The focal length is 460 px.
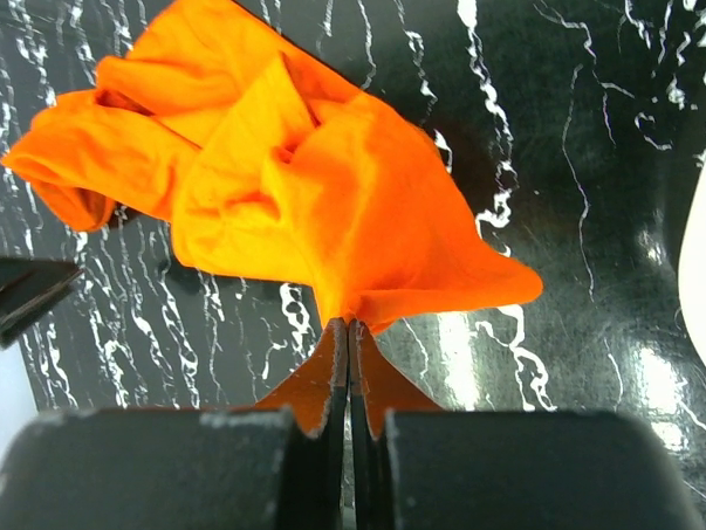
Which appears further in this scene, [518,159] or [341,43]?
[341,43]

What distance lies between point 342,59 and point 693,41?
202 millimetres

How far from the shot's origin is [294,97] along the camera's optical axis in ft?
1.00

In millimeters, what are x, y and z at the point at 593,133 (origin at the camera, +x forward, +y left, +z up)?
(251, -132, 72)

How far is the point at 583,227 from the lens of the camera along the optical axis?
0.26 meters

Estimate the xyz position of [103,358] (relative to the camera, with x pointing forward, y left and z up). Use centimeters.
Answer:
(55.5, 30.5, -11.5)

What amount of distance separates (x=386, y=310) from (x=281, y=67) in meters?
0.21

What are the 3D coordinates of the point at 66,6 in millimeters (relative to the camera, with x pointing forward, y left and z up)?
(470, 294, 266)

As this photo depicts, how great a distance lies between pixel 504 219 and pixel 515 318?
64 mm

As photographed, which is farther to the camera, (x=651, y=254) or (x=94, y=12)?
(x=94, y=12)

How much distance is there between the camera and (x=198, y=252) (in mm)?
373

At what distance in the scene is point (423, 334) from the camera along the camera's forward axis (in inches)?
12.84

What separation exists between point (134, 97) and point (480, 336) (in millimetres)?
342

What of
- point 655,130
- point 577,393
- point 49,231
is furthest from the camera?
point 49,231

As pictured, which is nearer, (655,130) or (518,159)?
(655,130)

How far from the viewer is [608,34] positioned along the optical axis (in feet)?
0.79

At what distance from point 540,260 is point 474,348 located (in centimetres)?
7.4

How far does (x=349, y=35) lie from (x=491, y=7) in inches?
3.80

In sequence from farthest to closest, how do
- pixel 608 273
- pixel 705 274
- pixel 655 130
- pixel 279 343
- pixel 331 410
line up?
pixel 279 343 → pixel 608 273 → pixel 655 130 → pixel 705 274 → pixel 331 410

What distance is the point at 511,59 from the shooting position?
265 mm

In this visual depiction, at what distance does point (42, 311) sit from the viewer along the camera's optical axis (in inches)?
15.56

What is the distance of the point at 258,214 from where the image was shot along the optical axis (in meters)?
0.32

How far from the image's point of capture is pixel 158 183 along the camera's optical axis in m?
0.39
